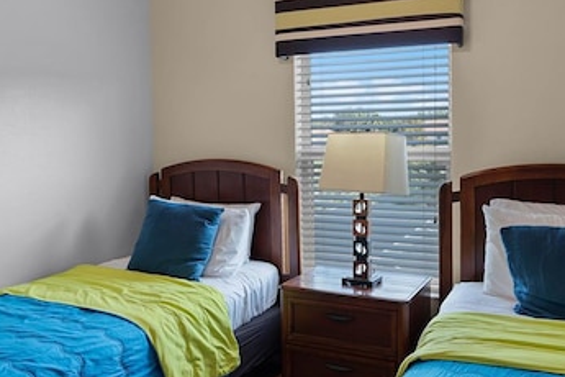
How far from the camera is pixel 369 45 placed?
2905mm

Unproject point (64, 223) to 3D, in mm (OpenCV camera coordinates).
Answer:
(-1236, 194, 3268)

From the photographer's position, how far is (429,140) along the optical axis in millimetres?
2899

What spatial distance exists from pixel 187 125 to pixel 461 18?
1883 mm

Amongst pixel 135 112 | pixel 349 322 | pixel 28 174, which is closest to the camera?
pixel 349 322

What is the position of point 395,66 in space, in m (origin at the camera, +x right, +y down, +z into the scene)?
(0.64, -0.69, 2.96)

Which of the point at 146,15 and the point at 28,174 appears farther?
the point at 146,15

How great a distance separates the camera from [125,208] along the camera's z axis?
3649mm

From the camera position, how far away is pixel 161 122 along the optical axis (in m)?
3.76

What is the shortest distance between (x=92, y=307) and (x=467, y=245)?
5.78ft

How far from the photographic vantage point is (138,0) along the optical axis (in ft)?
11.9

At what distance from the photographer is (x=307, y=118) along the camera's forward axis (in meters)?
3.25

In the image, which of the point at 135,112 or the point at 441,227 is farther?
the point at 135,112

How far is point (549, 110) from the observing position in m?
2.54

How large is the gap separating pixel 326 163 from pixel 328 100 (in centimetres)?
62

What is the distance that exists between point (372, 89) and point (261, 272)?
48.0 inches

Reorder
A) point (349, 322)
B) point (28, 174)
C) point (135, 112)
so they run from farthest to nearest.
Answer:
point (135, 112), point (28, 174), point (349, 322)

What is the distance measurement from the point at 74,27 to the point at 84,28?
67mm

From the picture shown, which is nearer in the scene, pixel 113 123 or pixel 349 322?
pixel 349 322

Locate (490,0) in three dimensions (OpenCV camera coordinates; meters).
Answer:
(1.07, -0.97, 2.63)

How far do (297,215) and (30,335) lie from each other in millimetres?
1520

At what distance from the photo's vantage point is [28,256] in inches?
122

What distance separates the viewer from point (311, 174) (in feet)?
10.7
